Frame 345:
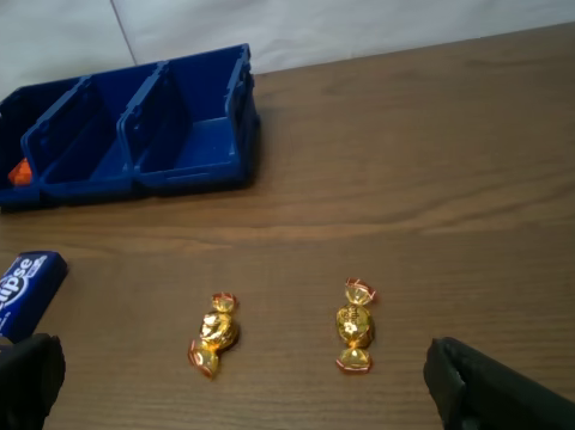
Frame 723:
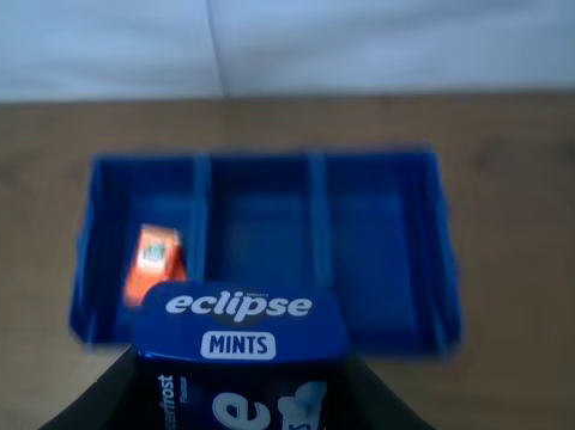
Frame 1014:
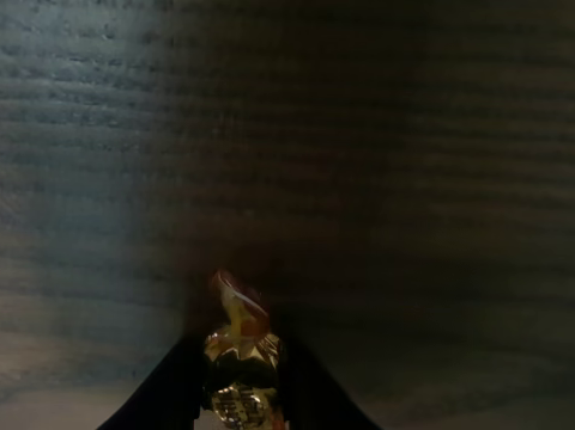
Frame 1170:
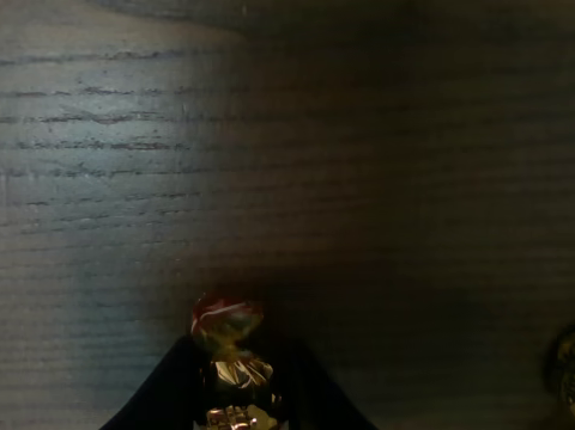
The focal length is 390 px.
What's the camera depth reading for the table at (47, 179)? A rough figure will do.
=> About 0.08 m.
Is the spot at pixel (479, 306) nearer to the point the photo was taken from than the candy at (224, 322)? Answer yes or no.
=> No.
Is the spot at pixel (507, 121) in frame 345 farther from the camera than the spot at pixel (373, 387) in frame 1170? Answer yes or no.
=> Yes.
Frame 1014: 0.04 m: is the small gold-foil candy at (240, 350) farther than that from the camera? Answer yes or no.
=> Yes.
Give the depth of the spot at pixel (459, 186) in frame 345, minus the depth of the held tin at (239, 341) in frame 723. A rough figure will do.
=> 0.26 m.
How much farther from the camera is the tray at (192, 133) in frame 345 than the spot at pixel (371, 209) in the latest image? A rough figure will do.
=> 0.36 m.
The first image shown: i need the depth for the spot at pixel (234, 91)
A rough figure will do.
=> About 0.34 m.
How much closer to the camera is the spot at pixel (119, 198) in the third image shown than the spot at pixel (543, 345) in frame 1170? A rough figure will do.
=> 0.03 m.
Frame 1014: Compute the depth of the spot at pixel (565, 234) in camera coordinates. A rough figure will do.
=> About 0.09 m.
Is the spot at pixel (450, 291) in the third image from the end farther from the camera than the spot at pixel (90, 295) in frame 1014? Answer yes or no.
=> Yes.
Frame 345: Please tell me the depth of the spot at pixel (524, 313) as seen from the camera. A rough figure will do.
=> About 0.24 m.
